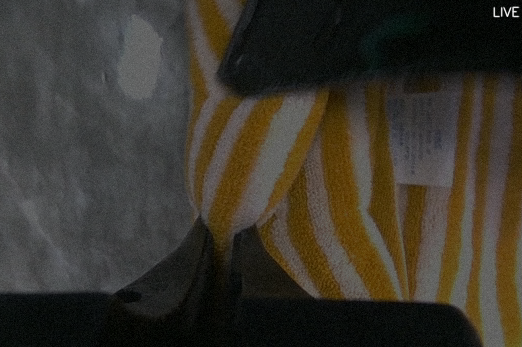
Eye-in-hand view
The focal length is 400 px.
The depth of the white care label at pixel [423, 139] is 6.8 inches.
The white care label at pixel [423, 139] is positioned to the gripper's right.
